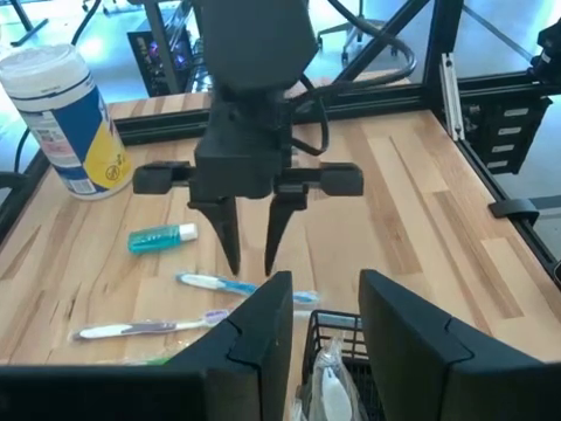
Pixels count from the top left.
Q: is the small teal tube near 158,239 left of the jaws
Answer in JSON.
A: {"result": true}
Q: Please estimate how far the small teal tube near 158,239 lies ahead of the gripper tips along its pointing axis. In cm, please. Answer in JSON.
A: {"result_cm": 37.1}
